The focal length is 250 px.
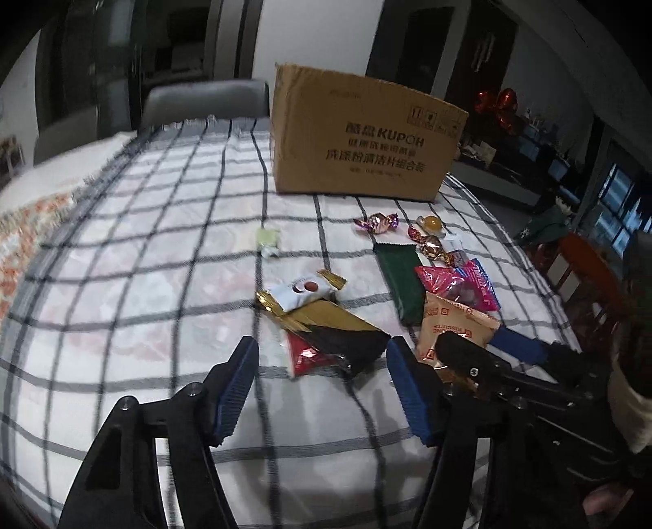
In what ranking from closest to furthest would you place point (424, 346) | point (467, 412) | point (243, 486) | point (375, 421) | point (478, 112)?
1. point (467, 412)
2. point (243, 486)
3. point (375, 421)
4. point (424, 346)
5. point (478, 112)

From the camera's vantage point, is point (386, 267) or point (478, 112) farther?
point (478, 112)

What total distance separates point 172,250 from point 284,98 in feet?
0.615

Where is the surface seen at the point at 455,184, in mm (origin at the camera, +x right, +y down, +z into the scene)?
(273, -190, 441)

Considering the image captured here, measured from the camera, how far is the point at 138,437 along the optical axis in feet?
0.169

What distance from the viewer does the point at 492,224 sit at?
358 millimetres

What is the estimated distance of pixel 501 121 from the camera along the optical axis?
63.24 inches

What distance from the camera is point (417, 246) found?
0.268 metres

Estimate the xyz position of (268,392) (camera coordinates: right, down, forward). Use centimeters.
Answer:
(-3.4, 7.2, 14.3)

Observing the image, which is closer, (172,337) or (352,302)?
(172,337)

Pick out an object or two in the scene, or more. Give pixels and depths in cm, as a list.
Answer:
- red packet (303, 358): 15.0 cm
- black-and-gold packet (338, 333): 14.6 cm
- white sachet (299, 291): 16.0 cm

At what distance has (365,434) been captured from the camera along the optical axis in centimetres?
13.2

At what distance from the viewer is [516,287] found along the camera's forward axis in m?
0.258

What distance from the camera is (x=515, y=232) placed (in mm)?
2051

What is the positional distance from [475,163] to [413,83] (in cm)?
129.4

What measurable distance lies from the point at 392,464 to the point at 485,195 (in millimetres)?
3056

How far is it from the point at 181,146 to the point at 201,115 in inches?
9.18

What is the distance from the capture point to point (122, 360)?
5.09 inches
